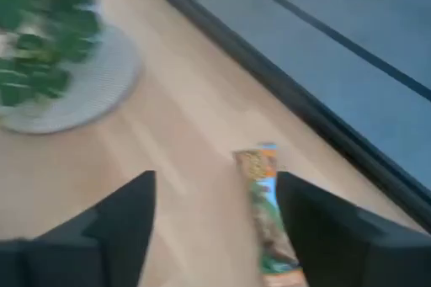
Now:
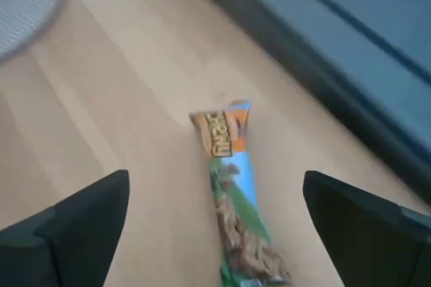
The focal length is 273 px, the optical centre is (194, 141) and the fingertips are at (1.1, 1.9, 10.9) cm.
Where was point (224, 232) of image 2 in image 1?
[261, 231]
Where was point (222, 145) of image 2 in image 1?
[260, 173]
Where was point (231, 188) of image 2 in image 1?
[265, 201]
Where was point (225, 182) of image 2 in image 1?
[260, 197]
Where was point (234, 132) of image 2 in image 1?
[267, 165]
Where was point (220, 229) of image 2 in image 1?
[258, 229]
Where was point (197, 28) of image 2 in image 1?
[233, 87]
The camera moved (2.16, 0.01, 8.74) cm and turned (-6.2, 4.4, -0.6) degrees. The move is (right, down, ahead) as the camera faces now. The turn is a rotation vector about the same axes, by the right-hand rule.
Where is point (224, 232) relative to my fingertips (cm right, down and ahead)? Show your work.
In image 1: (261, 231)
Lens distortion: small
Corrected for the turn = (261, 231) rotated by (6.2, -4.4, 0.6) degrees = (237, 199)
Shift in y = 199 - 232 = -33 px
Pixels from centre = 199 - 141 = 58 px
Depth = (focal length · move down - pixels from centre · move ahead) / shift = (273 · 0.01 - 58 · 8.74) / (-33) = (2.73 - 506.92) / (-33) = -504.19 / (-33) = 15.3 cm
Right of the camera = (x - centre x) · depth / focal length = (224 - 194) · 15.3 / 273 = 1.7 cm
Down from the camera = (y - centre y) · depth / focal length = (232 - 141) · 15.3 / 273 = 5.1 cm
Offset = (right, down, depth) - fingertips = (1.7, 5.1, 15.3) - (1.1, 1.9, 10.9) = (0.6, 3.2, 4.4) cm
Between the fingers? no
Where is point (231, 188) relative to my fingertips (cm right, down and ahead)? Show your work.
In image 1: (265, 201)
Lens distortion: small, but there's too little parallax to triangulate reliably
Depth by eye ≈ 15.7 cm
Right of the camera = (x - centre x) · depth / focal length = (231 - 194) · 15.7 / 273 = 2.1 cm
Down from the camera = (y - centre y) · depth / focal length = (188 - 141) · 15.7 / 273 = 2.7 cm
Offset = (right, down, depth) - fingertips = (2.1, 2.7, 15.7) - (1.1, 1.9, 10.9) = (1.0, 0.8, 4.8) cm
Between the fingers? no
